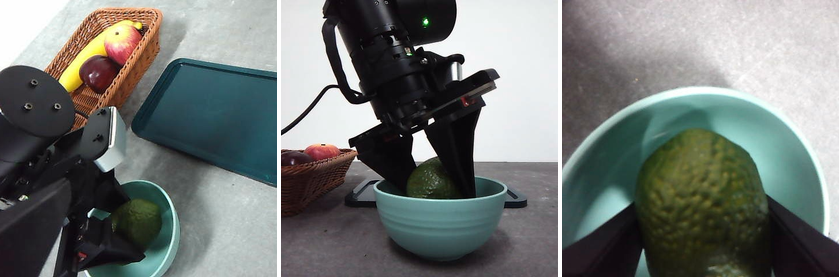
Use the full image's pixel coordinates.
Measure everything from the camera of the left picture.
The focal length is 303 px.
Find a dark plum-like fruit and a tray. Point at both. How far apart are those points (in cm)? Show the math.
Dark plum-like fruit: pixel (96, 73), depth: about 51.4 cm
Tray: pixel (233, 118), depth: about 43.3 cm
Offset across the image: about 23.1 cm
Depth offset = 51.4 - 43.3 = 8.1 cm
Distance = sqrt(offset across the image^2 + depth offset^2) = sqrt(23.1^2 + 8.1^2) = 24.5 cm
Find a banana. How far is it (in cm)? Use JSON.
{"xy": [92, 54], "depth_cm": 57.0}
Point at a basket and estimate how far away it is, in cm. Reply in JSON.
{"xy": [132, 65], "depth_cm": 49.6}
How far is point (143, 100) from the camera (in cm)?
52.7
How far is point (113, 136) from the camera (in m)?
0.25
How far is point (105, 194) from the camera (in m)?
0.30
